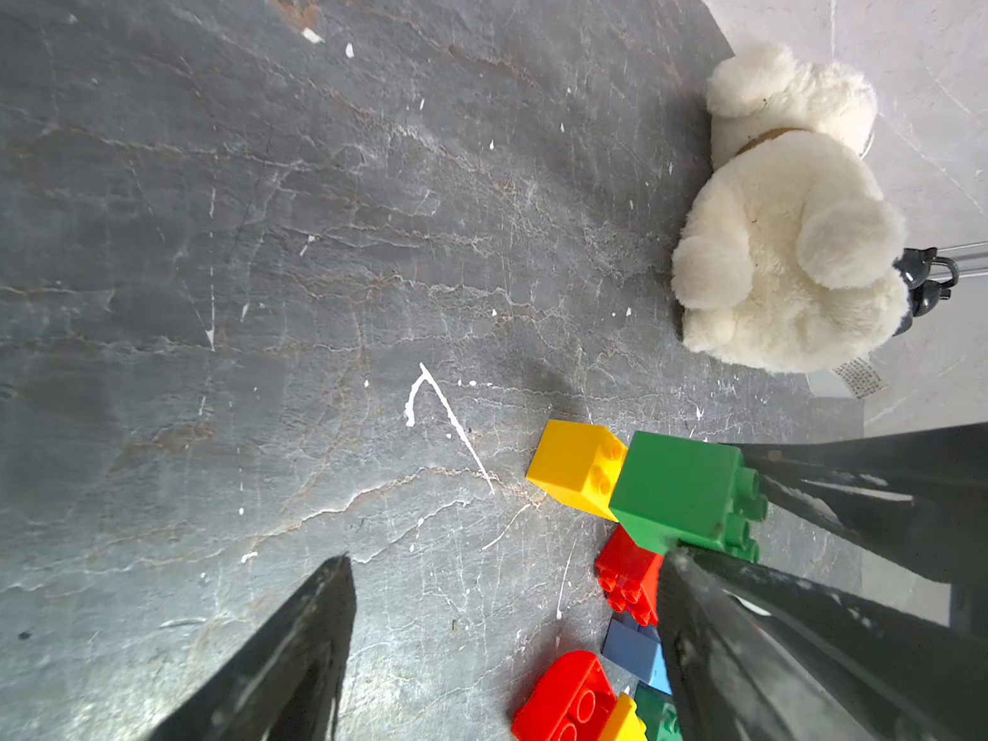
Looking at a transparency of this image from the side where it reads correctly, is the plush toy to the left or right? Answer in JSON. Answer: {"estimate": "right"}
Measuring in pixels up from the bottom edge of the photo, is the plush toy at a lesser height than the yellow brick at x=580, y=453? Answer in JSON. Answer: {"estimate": "no"}
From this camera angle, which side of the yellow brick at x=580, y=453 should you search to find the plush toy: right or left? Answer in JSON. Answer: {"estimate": "right"}
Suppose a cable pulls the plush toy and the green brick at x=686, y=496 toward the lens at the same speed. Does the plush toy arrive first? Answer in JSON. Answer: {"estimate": "no"}
